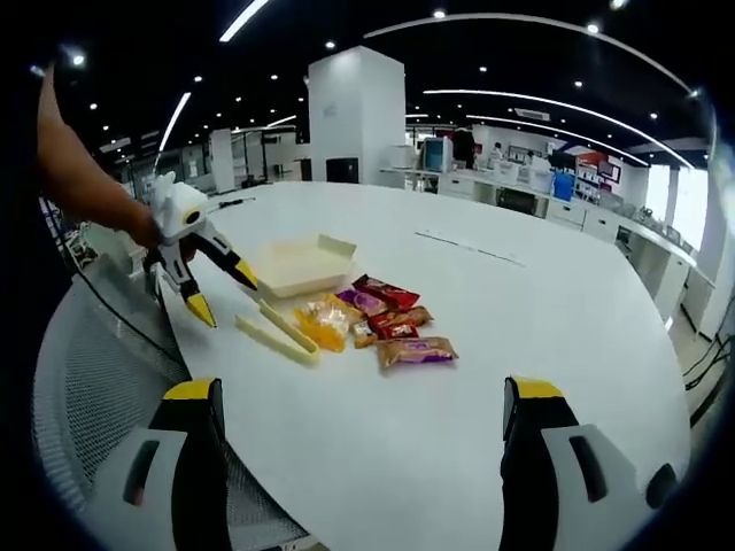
<question>Distance of the brown-and-purple packet at pixel 416,350 relative to the spot at pixel 481,240?</question>
<answer>0.453 m</answer>
<question>Distance of the spot at pixel 469,122 relative to the spot at pixel 565,231?</question>
<answer>6.783 m</answer>
<question>Distance of the spot at pixel 489,426 relative to the spot at pixel 233,390?</question>
<answer>0.262 m</answer>
